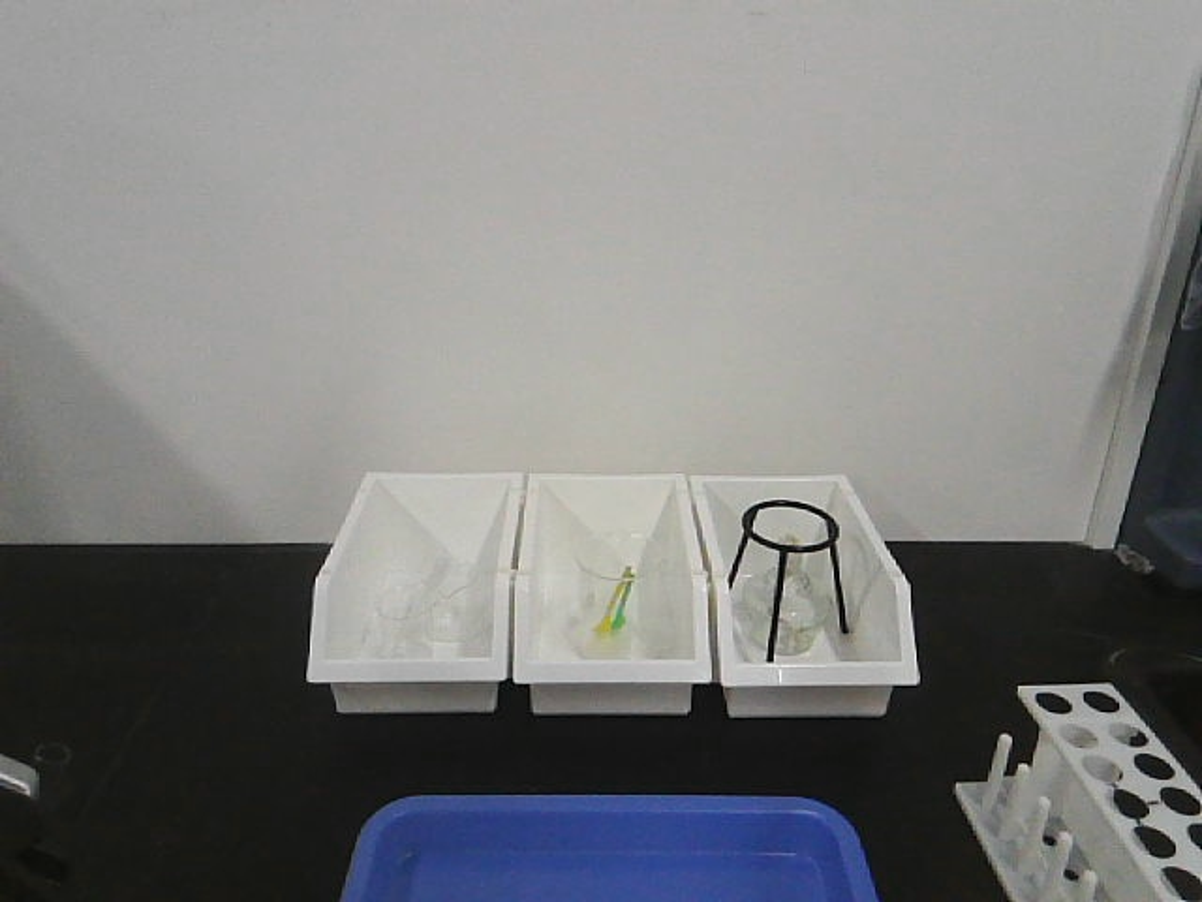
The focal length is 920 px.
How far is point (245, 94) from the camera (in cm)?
81.8
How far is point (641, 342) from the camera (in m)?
0.915
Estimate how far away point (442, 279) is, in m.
0.881
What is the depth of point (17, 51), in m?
0.794
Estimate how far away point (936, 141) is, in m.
0.842
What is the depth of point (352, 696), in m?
0.751
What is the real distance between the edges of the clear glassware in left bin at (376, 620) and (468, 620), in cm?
8.5
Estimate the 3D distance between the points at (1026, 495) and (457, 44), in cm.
73.1
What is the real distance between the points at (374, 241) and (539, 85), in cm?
21.0
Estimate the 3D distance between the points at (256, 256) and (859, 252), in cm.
57.4
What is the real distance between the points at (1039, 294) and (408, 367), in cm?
62.3
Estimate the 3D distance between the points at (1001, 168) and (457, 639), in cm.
66.0
